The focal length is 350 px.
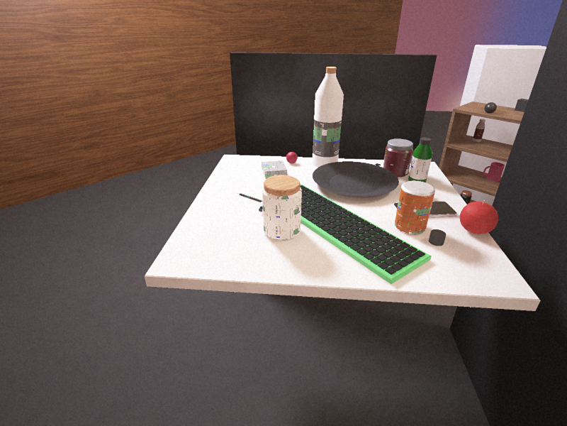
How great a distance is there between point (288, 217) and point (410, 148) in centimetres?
52.8

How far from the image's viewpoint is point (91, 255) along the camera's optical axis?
2.120m

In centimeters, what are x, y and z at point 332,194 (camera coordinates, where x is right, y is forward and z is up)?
(14.0, 100.7, 5.2)

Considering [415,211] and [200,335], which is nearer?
[415,211]

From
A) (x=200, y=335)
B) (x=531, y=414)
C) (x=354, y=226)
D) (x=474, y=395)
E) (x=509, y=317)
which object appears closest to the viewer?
(x=354, y=226)

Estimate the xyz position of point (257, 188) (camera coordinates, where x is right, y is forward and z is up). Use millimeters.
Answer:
(-77, 1042, 73)

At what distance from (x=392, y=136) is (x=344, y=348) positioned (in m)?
0.935

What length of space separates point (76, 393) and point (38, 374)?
212 millimetres

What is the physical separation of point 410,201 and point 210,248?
0.463 m

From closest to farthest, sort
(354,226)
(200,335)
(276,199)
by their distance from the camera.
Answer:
(276,199), (354,226), (200,335)

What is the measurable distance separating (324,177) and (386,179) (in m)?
0.190

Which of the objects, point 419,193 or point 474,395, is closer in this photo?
point 419,193

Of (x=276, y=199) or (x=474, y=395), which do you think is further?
(x=474, y=395)

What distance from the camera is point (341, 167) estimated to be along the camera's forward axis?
115.0cm

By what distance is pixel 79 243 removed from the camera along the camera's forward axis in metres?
2.229

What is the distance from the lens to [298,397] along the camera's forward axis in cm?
134.1

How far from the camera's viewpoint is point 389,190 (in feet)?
3.230

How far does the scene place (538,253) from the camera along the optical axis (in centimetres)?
103.2

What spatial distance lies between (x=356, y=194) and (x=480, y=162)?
178.0 cm

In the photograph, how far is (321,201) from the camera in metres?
0.938

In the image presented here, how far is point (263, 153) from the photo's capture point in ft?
5.038

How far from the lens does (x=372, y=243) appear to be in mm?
769

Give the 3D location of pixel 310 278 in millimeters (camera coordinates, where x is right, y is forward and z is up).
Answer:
(53, 692, -130)
